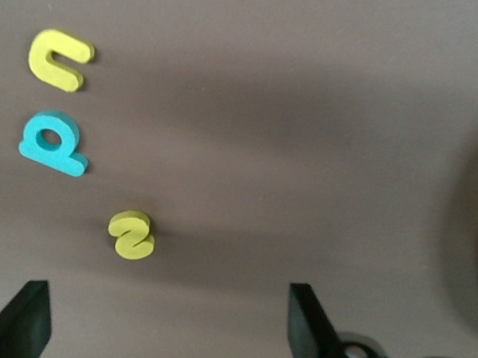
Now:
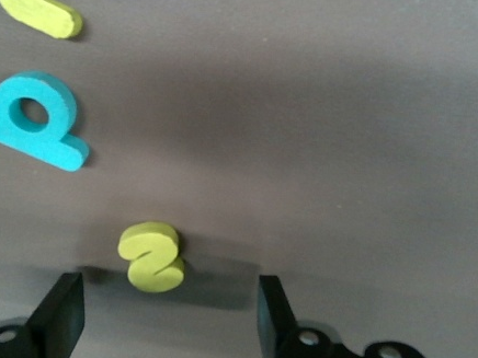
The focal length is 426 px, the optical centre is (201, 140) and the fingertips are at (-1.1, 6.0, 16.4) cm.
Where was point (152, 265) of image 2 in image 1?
[131, 240]
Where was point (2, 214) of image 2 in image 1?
[28, 205]
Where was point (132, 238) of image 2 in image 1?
[117, 221]
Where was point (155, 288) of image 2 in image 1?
[133, 256]
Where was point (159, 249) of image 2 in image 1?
[136, 229]
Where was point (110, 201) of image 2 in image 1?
[102, 196]
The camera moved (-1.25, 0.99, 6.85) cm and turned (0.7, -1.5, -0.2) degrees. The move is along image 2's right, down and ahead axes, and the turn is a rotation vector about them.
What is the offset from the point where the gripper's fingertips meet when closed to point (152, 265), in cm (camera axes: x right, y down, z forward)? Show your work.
Match in image 1: (131, 240)
Lens distortion: small
Corrected for the turn = (131, 240) rotated by (-0.7, 1.5, 0.2) degrees = (142, 245)
Shift in y = 245 − 265 = -20 px
Pixels from centre = 245 − 140 = 105 px
Depth = (focal length × move down − pixels from centre × move ahead) / shift = (426 × 0.99 − 105 × 6.85) / (-20) = (421.74 − 719.25) / (-20) = -297.51 / (-20) = 14.9 cm
Right of the camera = (x − centre x) × depth / focal length = (152 − 201) × 14.9 / 426 = -1.7 cm
Down from the camera = (y − centre y) × depth / focal length = (265 − 140) × 14.9 / 426 = 4.4 cm
Offset = (right, down, depth) − fingertips = (-1.7, 4.4, 14.9) − (-1.1, 6.0, 16.4) = (-0.6, -1.6, -1.5) cm
Between the fingers? maybe
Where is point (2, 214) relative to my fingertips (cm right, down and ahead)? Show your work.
Match in image 1: (28, 205)
Lens distortion: small
Corrected for the turn = (28, 205) rotated by (-0.7, 1.5, 0.2) degrees = (40, 209)
Shift in x = 40 − 2 = 38 px
Pixels from centre = 40 − 201 = -161 px
Depth = (focal length × move right − pixels from centre × move ahead) / shift = (426 × (-1.25) − (-161) × 6.85) / 38 = (-532.5 − (-1102.85)) / 38 = 570.35 / 38 = 15.0 cm
Right of the camera = (x − centre x) × depth / focal length = (2 − 201) × 15.0 / 426 = -7.0 cm
Down from the camera = (y − centre y) × depth / focal length = (214 − 140) × 15.0 / 426 = 2.6 cm
Offset = (right, down, depth) − fingertips = (-7.0, 2.6, 15.0) − (-1.1, 6.0, 16.4) = (-5.9, -3.4, -1.4) cm
Between the fingers? no
